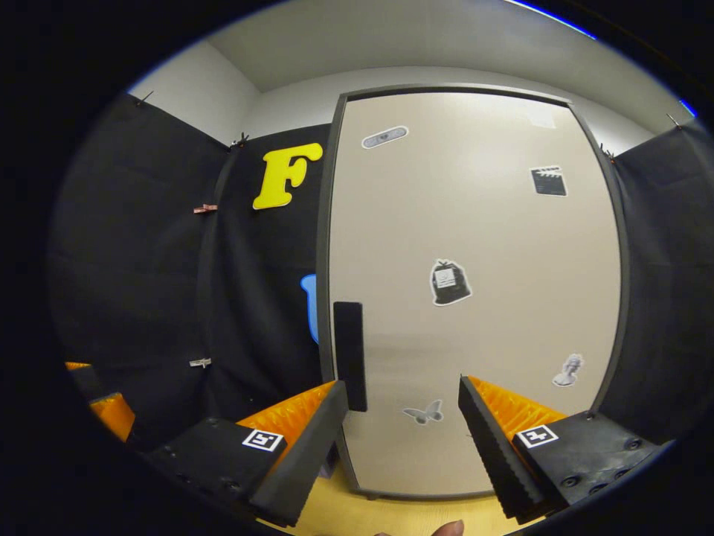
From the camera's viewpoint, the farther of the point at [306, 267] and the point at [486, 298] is the point at [306, 267].
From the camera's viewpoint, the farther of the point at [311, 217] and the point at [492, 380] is the point at [311, 217].
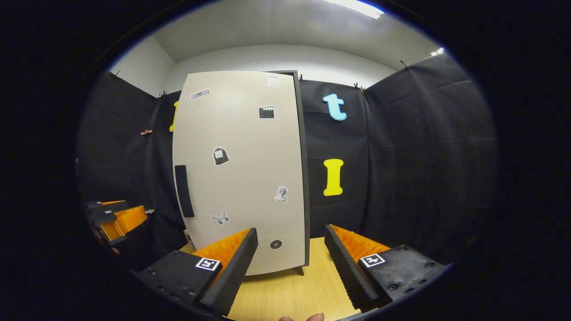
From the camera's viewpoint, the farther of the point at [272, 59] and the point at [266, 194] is the point at [272, 59].
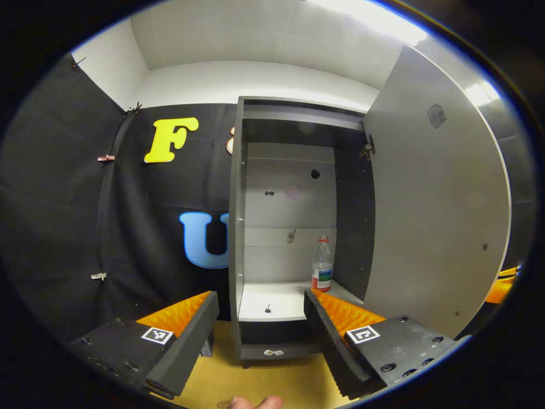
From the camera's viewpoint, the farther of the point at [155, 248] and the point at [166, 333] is the point at [155, 248].
